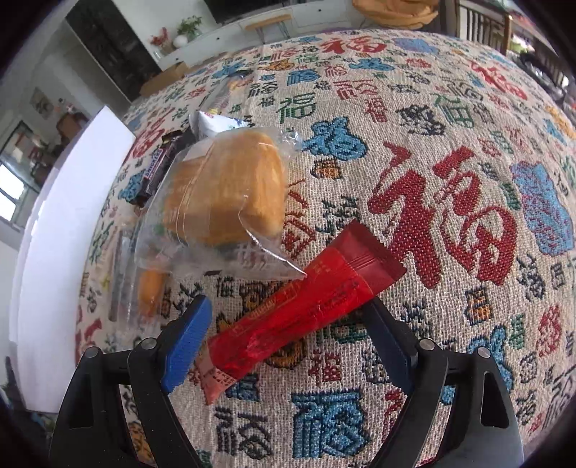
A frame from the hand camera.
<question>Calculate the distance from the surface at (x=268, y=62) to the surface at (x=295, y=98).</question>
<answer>About 6.5 in.</answer>
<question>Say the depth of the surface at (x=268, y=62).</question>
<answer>About 11.5 in.</answer>
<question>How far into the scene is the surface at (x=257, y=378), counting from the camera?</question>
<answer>About 4.5 in.</answer>
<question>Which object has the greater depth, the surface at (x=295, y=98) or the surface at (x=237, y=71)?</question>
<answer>The surface at (x=237, y=71).</answer>
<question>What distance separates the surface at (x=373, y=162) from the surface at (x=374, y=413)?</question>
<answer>About 6.7 in.</answer>
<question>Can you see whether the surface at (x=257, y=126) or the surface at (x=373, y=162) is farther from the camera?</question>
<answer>The surface at (x=257, y=126).</answer>
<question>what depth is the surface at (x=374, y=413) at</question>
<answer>About 3.5 in.</answer>
